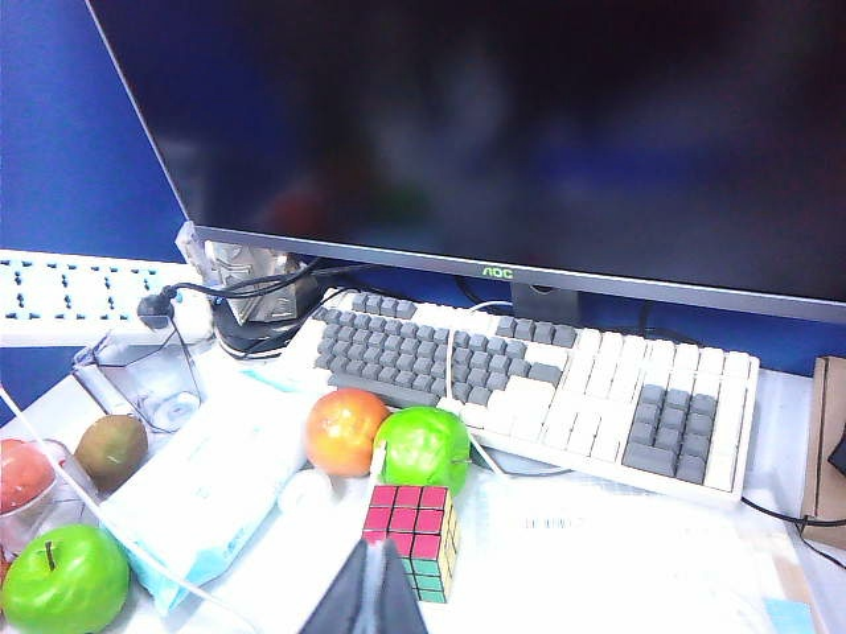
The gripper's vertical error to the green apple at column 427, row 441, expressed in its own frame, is 243 millimeters down.
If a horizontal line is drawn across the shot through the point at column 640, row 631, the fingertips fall above it.
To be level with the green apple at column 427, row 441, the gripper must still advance 281 millimeters.
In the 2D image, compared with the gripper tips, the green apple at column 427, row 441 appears higher.
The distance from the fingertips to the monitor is 310 millimeters.
